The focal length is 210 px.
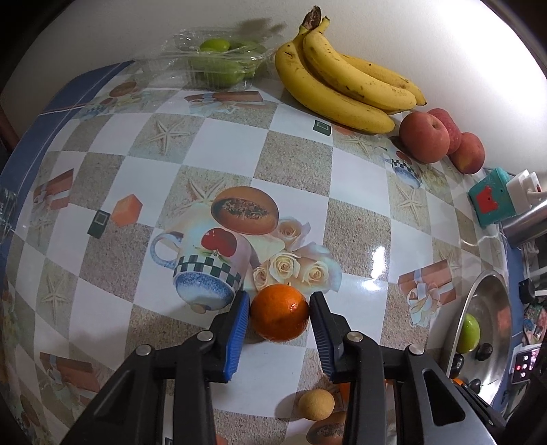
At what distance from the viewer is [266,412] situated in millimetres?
119

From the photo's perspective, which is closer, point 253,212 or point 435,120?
point 253,212

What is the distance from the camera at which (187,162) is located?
167mm

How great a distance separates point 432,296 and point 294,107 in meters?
0.263

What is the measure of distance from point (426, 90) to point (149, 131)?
42.7 cm

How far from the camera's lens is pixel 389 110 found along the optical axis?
20.0cm

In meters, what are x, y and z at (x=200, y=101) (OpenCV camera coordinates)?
(-0.089, -0.162, 0.194)

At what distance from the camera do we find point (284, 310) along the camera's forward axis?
11.4 cm

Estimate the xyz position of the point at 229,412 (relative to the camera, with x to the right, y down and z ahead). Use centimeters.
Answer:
(-3.5, 12.7, 11.4)

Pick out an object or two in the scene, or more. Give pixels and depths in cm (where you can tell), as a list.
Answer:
- orange (279, 312): 11.4 cm
- peaches (424, 137): 19.2 cm
- steel bowl (492, 284)
- table (154, 144): 16.6 cm
- bananas (345, 79): 17.1 cm
- clear plastic box (219, 65)

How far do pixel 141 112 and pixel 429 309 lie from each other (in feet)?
1.274

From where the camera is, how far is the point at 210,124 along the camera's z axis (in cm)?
18.3

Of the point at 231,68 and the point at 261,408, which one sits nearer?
the point at 261,408

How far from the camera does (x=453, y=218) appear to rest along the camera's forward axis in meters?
0.211

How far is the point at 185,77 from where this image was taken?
0.204 metres

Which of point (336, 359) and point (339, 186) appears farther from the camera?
point (339, 186)

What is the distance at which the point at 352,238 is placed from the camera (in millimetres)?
172

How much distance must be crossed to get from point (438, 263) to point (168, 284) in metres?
0.265
